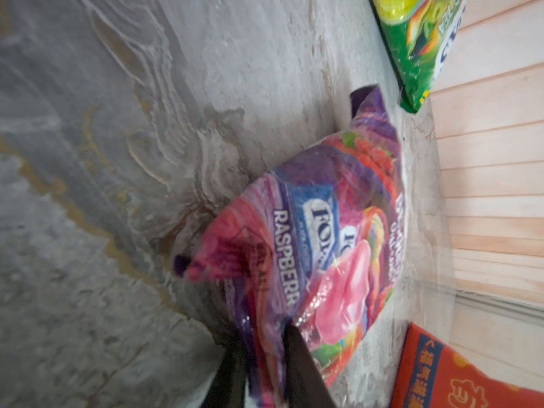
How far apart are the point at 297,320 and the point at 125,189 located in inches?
2.58

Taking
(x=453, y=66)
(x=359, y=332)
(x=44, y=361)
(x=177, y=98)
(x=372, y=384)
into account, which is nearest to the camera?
(x=44, y=361)

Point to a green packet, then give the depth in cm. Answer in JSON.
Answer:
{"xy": [420, 46], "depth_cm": 18.5}

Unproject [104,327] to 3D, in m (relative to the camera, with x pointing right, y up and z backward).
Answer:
(-0.047, -0.033, -0.062)

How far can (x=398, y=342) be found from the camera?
0.28 metres

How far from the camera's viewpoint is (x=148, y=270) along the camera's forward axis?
7.0cm

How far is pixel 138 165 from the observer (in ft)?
0.22

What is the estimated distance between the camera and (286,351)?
0.08 metres

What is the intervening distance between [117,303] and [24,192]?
3.4 cm

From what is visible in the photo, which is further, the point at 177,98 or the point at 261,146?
the point at 261,146

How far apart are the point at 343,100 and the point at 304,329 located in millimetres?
132

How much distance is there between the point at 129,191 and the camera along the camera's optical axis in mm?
65

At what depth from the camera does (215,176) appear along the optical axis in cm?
8.5

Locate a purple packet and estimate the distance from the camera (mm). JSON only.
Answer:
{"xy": [335, 218], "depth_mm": 83}

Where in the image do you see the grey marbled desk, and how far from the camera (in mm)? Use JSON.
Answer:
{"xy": [87, 177], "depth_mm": 58}

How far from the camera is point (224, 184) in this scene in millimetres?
89

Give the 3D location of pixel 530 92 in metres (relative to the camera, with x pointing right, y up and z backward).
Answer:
(0.300, 0.121, -0.277)

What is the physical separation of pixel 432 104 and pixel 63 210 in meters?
0.41

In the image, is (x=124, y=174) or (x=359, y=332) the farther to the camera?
(x=359, y=332)

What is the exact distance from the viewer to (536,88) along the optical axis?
0.894ft

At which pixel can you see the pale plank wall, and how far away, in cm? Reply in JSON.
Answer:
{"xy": [518, 159], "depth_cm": 34.3}

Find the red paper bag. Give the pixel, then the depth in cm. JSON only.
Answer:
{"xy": [448, 374], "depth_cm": 24.5}
